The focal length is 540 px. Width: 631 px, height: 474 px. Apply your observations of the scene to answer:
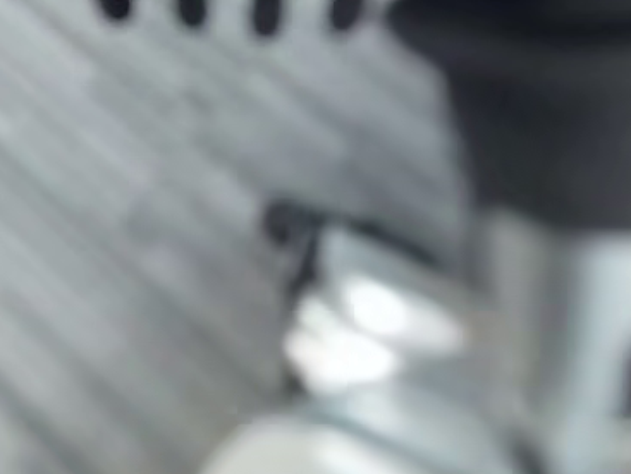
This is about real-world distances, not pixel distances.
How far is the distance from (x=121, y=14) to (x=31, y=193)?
0.540m

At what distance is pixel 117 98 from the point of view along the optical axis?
0.645 meters

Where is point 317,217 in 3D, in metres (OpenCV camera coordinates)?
(0.001, -0.023, 0.605)

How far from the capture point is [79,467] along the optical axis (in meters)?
0.594

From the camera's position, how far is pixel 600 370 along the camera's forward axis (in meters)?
0.186

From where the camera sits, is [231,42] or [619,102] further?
[231,42]

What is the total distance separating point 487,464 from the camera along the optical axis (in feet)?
0.917

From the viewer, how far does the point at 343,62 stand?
688 mm

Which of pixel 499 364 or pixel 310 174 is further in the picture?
pixel 310 174

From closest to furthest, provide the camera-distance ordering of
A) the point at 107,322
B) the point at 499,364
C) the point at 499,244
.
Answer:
the point at 499,244 < the point at 499,364 < the point at 107,322

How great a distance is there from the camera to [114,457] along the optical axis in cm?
60.0

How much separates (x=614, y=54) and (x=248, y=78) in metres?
0.605

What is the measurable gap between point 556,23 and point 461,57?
0.091 feet

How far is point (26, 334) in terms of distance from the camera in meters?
0.601

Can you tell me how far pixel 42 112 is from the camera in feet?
2.069

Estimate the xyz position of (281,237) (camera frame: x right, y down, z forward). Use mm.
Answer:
(-40, 1, 606)

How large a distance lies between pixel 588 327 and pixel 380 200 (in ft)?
1.654

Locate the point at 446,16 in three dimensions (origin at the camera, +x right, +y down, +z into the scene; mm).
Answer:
(21, -36, 87)

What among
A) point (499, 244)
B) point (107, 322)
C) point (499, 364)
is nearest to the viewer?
point (499, 244)

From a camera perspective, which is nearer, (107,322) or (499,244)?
(499,244)

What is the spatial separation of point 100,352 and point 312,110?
389 mm

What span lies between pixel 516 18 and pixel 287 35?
61.8cm

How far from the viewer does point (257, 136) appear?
662mm
